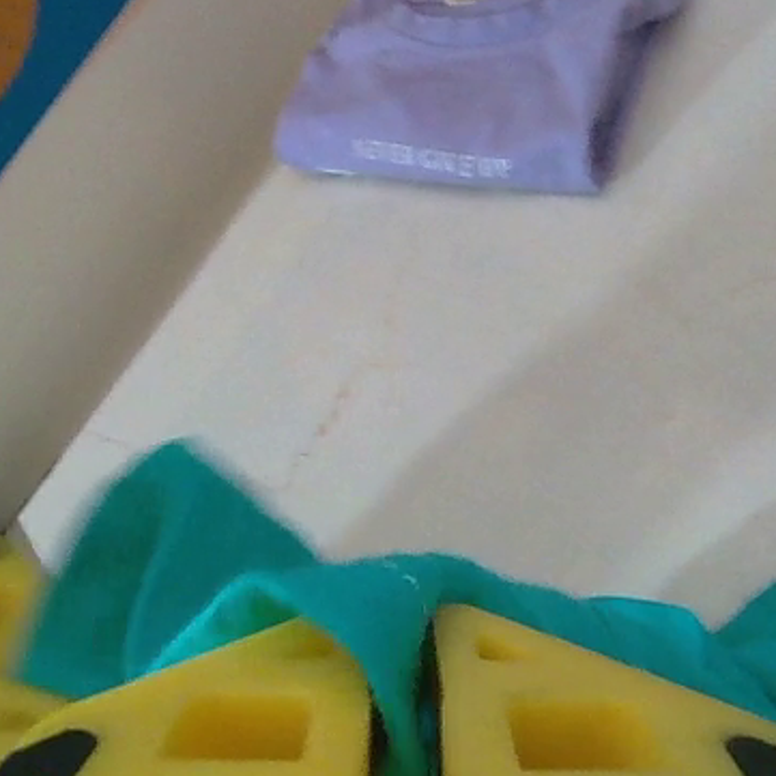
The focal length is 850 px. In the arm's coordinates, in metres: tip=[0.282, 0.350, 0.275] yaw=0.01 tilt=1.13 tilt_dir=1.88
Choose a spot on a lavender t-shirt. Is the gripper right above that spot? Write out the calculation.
Lavender t-shirt: at (461, 72)
Spot straight below the gripper: (409, 643)
Gap right in the image ≈ -0.094 m (as if seen from straight overhead; perspective puts the point's pixel right of the landing spot)
Gap up in the image ≈ 0.378 m
Image right, in the arm's axes = (cos(yaw), sin(yaw)) = (cos(0.01), sin(0.01)) = (1.000, 0.010)
Image up, in the arm's axes = (-sin(yaw), cos(yaw)) = (-0.010, 1.000)
Move = gap right * image right + gap up * image up = -0.094 * (1.000, 0.010) + 0.378 * (-0.010, 1.000) = (-0.098, 0.377) m
Goal = tip + move = (0.282, 0.350) + (-0.098, 0.377) = (0.184, 0.727) m
Distance to move = sqrt((-0.098)^2 + 0.377^2) = 0.390 m
Lined up (within 0.02 m)? 0.390 >= 0.02, so no
